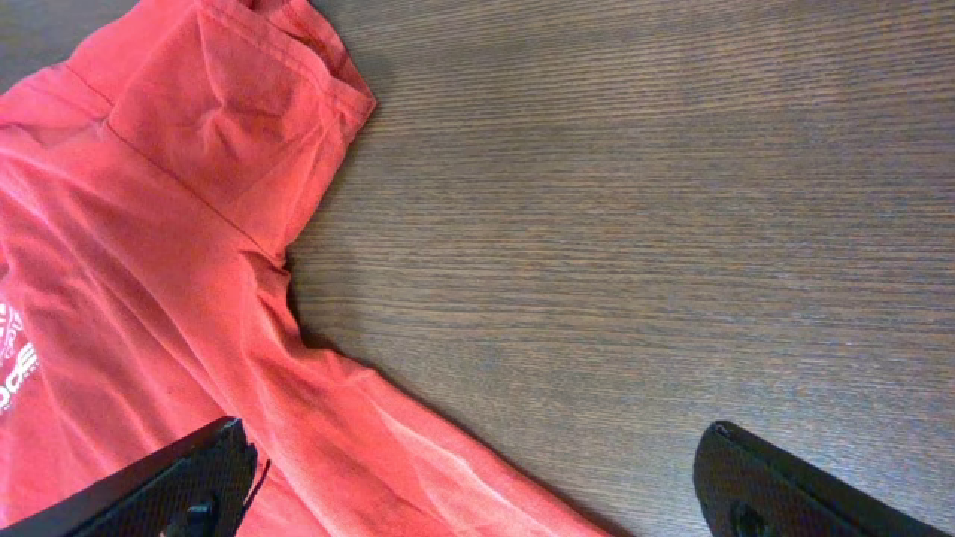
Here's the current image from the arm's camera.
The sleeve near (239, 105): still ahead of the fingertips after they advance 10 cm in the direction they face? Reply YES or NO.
YES
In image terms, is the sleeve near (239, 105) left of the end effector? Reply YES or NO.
YES
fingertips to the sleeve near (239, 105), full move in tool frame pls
left: 13.1 cm, then up: 4.2 cm, then forward: 20.7 cm
